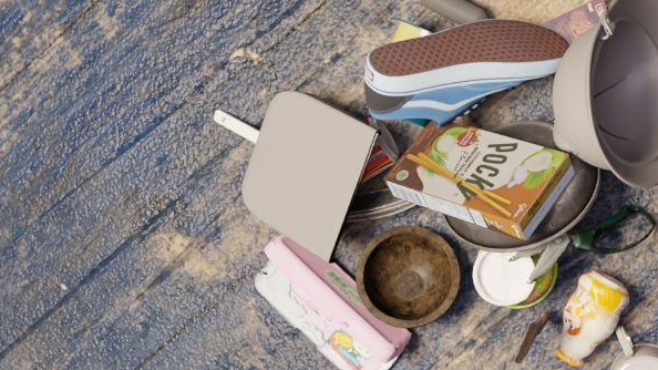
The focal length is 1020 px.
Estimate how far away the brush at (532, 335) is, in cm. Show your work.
Opposite edges: (547, 311), (514, 361)
Physical size across the line of sight ≈ 6.7 cm
Apparent size = √((547 - 514)² + (361 - 311)²) = 60 px
Distance = focal length × physical size / apparent size = 1020 × 6.7 / 60 = 113.9 cm
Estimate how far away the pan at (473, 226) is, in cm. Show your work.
Opposite edges: (383, 179), (600, 179)
Physical size across the line of sight ≈ 25.1 cm
Apparent size = 600 - 383 = 217 px
Distance = focal length × physical size / apparent size = 1020 × 25.1 / 217 = 118.0 cm
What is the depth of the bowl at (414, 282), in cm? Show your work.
Opposite edges: (355, 277), (460, 277)
Physical size across the line of sight ≈ 12.5 cm
Apparent size = 460 - 355 = 105 px
Distance = focal length × physical size / apparent size = 1020 × 12.5 / 105 = 121.4 cm
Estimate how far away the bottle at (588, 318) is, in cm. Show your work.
Opposite edges: (610, 276), (567, 363)
Physical size across the line of sight ≈ 11.2 cm
Apparent size = √((610 - 567)² + (363 - 276)²) = 97 px
Distance = focal length × physical size / apparent size = 1020 × 11.2 / 97 = 117.8 cm
